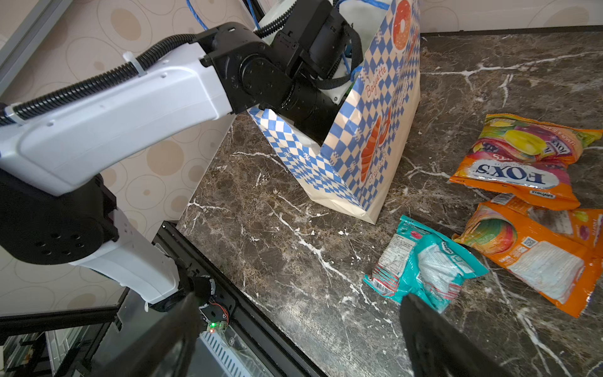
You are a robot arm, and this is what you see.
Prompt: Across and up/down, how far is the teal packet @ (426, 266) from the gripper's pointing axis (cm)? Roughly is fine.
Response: 19 centimeters to the right, then 16 centimeters down

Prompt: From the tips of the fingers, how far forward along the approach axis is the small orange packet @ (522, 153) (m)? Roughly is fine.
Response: 0.25 meters

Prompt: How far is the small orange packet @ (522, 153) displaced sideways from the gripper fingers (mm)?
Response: 338 millimeters to the right

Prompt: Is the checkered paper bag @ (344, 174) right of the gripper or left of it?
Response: right

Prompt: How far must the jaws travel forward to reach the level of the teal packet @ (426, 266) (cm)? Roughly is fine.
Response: 18 centimeters

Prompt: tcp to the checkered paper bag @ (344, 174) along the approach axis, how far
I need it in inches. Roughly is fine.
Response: 6 inches

